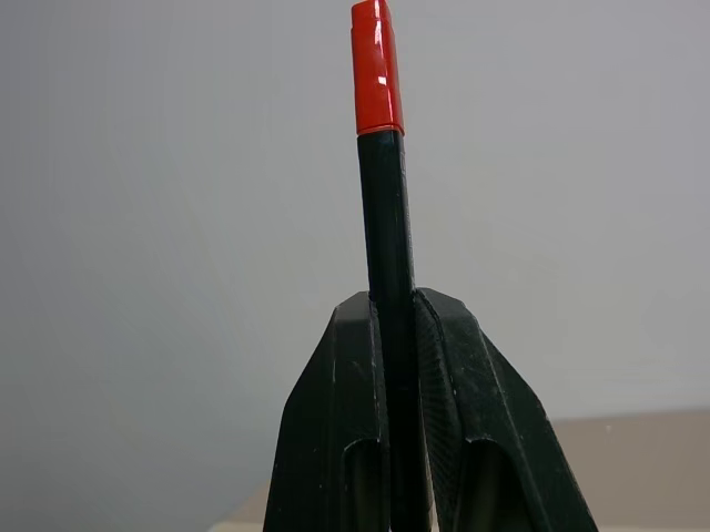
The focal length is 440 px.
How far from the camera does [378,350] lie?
0.072 metres

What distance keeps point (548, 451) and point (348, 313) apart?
0.133 ft

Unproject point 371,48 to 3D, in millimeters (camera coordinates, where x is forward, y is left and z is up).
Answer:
(103, -4, 53)

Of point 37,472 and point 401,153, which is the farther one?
point 37,472

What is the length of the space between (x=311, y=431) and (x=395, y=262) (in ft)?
0.144

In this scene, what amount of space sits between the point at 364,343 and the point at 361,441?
0.018m

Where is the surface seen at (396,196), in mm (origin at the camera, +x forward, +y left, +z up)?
(98, -9, 16)

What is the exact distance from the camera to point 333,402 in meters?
0.063

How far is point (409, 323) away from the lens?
0.091m

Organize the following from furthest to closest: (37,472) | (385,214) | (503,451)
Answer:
(37,472)
(385,214)
(503,451)

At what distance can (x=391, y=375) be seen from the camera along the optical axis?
8.9cm

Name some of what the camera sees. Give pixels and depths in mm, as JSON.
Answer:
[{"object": "dark marker", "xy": [386, 222], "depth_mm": 97}]

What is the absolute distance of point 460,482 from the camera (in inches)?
2.38

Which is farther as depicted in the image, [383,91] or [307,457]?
[383,91]

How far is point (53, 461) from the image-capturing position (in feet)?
2.672

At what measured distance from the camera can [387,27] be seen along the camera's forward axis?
106 mm

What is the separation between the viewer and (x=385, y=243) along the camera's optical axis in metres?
0.096

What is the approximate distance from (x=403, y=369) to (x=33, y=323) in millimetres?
924
